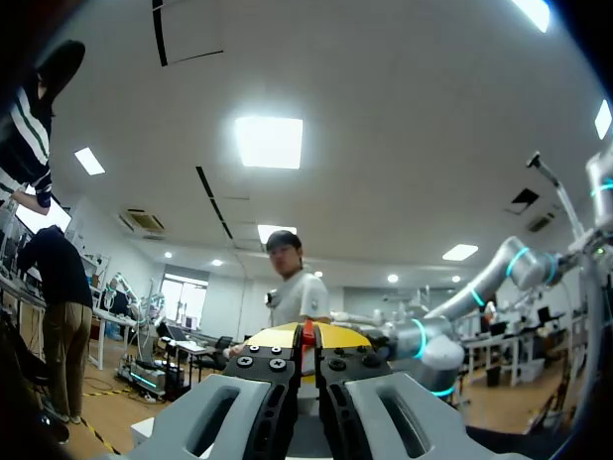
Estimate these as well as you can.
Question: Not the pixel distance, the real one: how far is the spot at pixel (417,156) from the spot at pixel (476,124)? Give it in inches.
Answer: 29.5 in

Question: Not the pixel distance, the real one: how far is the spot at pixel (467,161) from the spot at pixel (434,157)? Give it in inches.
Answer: 17.5 in

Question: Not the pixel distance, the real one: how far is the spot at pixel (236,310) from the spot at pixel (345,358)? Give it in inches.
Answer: 201.2 in

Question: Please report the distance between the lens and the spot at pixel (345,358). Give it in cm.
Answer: 6.5 cm

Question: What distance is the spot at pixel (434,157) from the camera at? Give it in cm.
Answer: 176.2 cm

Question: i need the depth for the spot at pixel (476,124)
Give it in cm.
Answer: 129.6 cm

